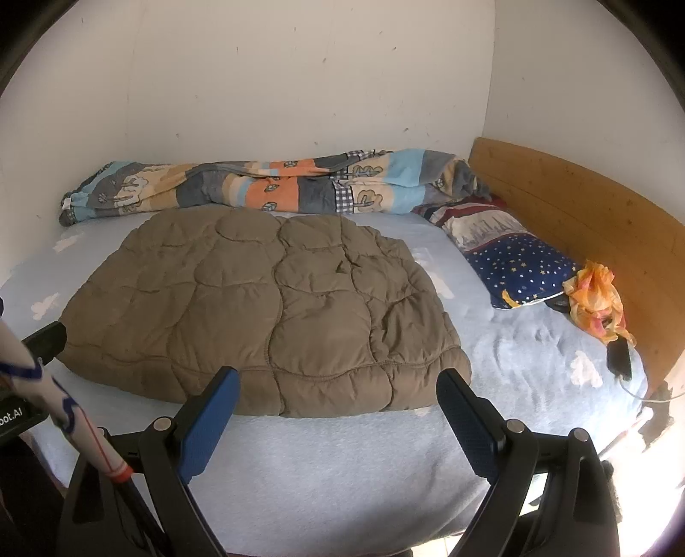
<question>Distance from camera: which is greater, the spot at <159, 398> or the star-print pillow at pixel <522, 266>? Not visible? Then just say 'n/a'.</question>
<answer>the star-print pillow at pixel <522, 266></answer>
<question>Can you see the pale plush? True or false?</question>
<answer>false</answer>
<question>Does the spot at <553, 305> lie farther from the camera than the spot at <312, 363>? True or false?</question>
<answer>true</answer>
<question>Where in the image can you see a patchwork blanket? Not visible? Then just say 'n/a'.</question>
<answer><266, 189></answer>
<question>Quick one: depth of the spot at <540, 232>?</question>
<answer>72.9 cm</answer>
